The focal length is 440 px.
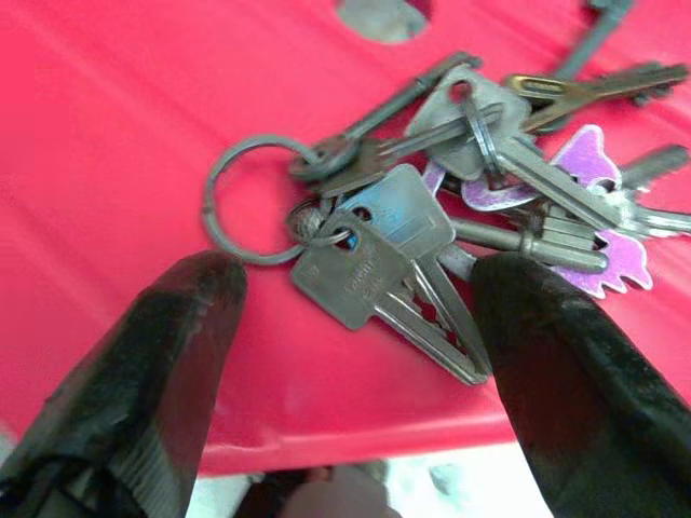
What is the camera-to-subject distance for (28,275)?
0.360 ft

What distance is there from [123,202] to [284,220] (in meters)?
0.044

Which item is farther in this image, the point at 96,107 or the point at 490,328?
the point at 96,107

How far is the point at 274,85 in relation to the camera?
12.7cm

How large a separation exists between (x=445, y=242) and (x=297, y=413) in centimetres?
5.5

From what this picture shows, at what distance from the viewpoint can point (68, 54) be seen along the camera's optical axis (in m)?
0.130

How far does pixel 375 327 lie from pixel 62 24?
13.2cm

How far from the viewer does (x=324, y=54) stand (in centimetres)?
13.0

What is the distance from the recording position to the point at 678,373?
0.108 metres

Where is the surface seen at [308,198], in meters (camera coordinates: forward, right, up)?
(0.113, -0.009, 0.015)

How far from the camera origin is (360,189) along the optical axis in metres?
0.107

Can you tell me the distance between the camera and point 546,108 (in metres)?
0.112

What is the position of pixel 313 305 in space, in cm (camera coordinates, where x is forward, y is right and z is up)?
(11.1, -0.8, -1.3)

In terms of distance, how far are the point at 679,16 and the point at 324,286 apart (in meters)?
0.135

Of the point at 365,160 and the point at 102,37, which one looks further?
the point at 102,37

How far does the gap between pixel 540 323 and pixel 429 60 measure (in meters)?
0.091

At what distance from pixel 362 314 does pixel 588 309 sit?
0.052 meters

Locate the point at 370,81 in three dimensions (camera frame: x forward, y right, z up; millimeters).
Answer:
(128, 8, 52)

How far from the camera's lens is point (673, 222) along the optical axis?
0.110 metres

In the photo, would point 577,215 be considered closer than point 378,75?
Yes

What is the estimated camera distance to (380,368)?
0.109 m
